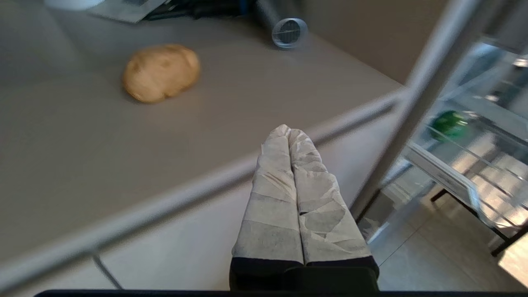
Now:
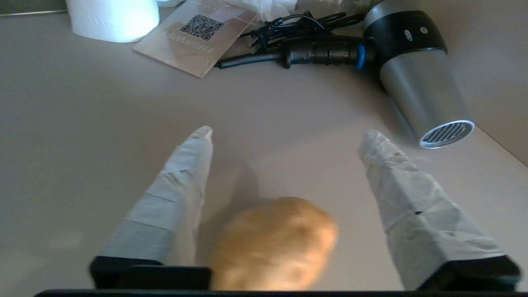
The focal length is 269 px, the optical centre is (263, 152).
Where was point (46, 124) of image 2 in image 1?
[53, 58]
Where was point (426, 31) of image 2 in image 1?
out of view
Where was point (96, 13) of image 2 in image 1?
out of view
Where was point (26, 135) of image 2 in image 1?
[40, 62]
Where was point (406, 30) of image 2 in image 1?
out of view
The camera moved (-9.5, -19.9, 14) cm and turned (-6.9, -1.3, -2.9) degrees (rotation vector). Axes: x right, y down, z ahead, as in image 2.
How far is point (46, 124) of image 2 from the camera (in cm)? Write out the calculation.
In image 1: (53, 58)
Lens distortion: small
Corrected for the turn = (53, 58) rotated by (6.9, 1.3, 2.9) degrees = (58, 11)
Disparity in y = 11 - 124 = -113 px
Pixels from centre = 11 - 152 = -141 px
Depth = (focal length · move down - pixels from centre · move ahead) / disparity = (269 · (-19.9) - (-141) · 14) / (-113) = (-5353.1 - (-1974)) / (-113) = -3379.1 / (-113) = 29.9 cm
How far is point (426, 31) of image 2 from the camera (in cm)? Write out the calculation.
In image 1: out of view, so can't triangulate
Depth ≈ 31.8 cm
